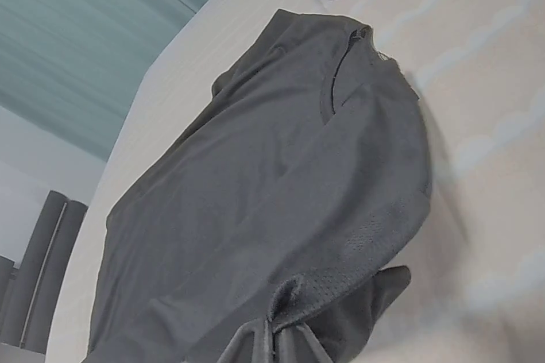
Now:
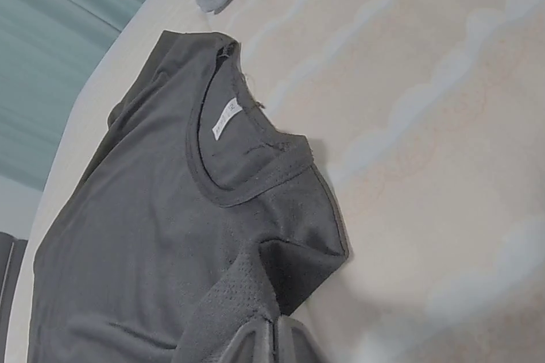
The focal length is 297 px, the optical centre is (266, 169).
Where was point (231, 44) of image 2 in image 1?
[364, 28]
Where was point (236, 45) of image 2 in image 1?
[369, 29]
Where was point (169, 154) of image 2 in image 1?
[296, 120]
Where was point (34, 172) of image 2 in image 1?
[97, 140]
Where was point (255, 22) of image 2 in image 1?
[386, 11]
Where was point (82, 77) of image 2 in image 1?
[153, 52]
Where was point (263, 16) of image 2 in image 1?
[395, 7]
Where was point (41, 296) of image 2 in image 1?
[116, 249]
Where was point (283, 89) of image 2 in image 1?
[428, 72]
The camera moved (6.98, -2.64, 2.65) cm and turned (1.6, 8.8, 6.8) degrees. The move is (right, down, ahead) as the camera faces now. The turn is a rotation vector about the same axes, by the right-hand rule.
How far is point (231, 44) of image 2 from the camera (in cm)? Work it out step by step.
Match in image 1: (364, 28)
Lens distortion: too large to triangulate
Estimated depth ≈ 26.1 cm
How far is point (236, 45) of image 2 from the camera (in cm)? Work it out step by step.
Match in image 1: (369, 29)
Lens distortion: too large to triangulate
Estimated depth ≈ 26.1 cm
